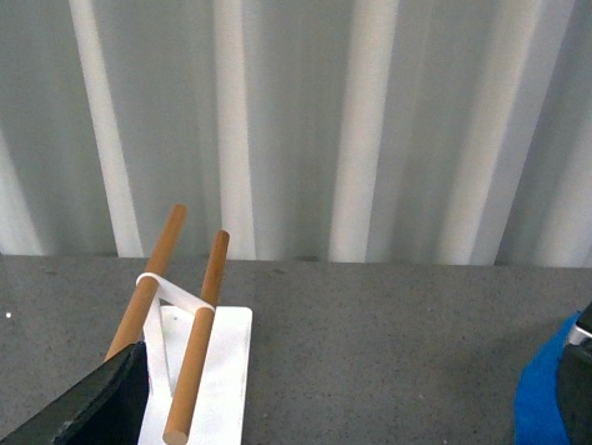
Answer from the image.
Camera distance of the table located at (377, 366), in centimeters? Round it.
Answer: 50 cm.
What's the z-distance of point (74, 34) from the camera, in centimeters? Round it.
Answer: Roughly 55 cm.
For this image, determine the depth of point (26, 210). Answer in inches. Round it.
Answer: 25 in or so.
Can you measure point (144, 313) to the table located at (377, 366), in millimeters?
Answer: roughly 259 mm
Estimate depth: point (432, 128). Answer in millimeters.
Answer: About 626 mm from the camera.
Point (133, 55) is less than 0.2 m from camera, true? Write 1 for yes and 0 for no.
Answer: 0
